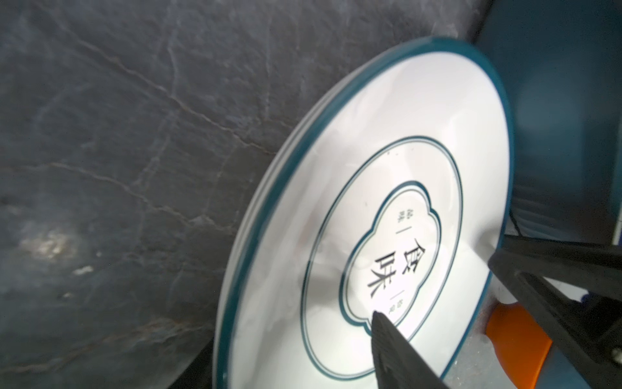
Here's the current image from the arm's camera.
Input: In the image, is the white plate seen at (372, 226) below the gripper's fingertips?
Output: No.
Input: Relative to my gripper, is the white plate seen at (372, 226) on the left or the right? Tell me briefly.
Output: That's right.
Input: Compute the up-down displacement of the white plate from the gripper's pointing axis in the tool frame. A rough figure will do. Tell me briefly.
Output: 3 cm up.
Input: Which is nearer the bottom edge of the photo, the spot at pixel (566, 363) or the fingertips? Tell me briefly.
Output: The spot at pixel (566, 363) is closer to the bottom edge than the fingertips.
